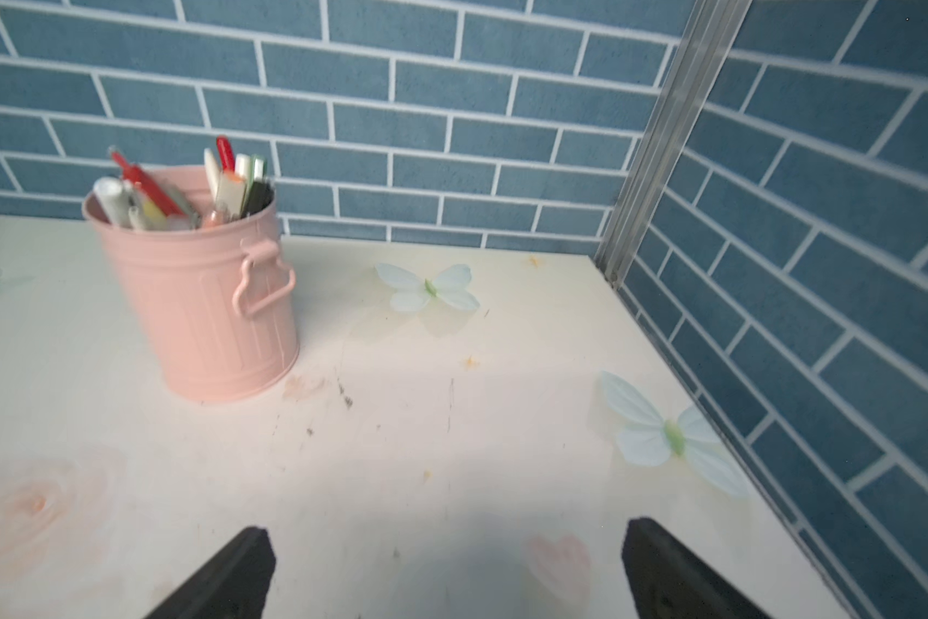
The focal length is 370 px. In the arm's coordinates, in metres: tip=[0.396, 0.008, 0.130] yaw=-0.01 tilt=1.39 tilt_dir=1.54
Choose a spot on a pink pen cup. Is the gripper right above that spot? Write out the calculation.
Pink pen cup: pixel (205, 304)
Where the gripper would land: below the image
Gap right in the image ~ -0.129 m
Gap up in the image ~ 0.125 m
Image right, in the arm's axes = (cos(yaw), sin(yaw)) = (cos(-0.01), sin(-0.01)) = (1.000, -0.010)
Image up, in the arm's axes = (-sin(yaw), cos(yaw)) = (0.010, 1.000)
Move = gap right * image right + gap up * image up = -0.129 * (1.000, -0.010) + 0.125 * (0.010, 1.000) = (-0.128, 0.126) m
Target = tip + move = (0.396, 0.008) + (-0.128, 0.126) = (0.268, 0.134) m
Length of the move = sqrt((-0.128)**2 + 0.126**2) = 0.180 m
Lined up (within 0.02 m)? 0.180 >= 0.02, so no
